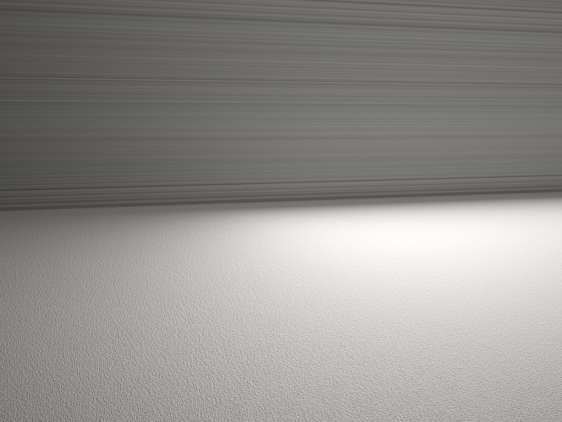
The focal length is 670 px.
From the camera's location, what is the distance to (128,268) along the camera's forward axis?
8.15 feet

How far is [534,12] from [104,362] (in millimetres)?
2656

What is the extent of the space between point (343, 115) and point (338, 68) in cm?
23

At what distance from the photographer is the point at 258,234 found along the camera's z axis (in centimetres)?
287

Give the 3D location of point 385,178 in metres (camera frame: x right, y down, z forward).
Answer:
(0.52, -0.17, 3.41)

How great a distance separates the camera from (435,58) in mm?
3252

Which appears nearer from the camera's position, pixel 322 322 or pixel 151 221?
pixel 322 322

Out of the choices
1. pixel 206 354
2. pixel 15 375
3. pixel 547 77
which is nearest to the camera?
pixel 15 375

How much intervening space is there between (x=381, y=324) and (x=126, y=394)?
2.81 ft

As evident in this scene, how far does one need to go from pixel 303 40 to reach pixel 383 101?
0.52 metres

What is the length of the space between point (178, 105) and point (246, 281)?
3.10 feet

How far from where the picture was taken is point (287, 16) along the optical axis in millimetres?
2972

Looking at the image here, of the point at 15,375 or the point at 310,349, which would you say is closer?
the point at 15,375

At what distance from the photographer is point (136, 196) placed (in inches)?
121

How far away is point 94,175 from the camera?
2979mm

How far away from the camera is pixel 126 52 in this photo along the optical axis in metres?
2.82

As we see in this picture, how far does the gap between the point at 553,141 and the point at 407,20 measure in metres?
1.12

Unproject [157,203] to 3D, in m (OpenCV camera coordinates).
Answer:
(-0.57, -0.04, 3.11)

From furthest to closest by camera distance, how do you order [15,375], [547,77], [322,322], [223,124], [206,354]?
[547,77] > [223,124] > [322,322] > [206,354] > [15,375]

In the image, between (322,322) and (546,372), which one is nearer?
(546,372)

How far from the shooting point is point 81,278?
2.38 metres

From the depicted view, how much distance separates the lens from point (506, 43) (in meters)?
3.34

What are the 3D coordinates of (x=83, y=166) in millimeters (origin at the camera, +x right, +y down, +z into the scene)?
(-872, -194, 2950)
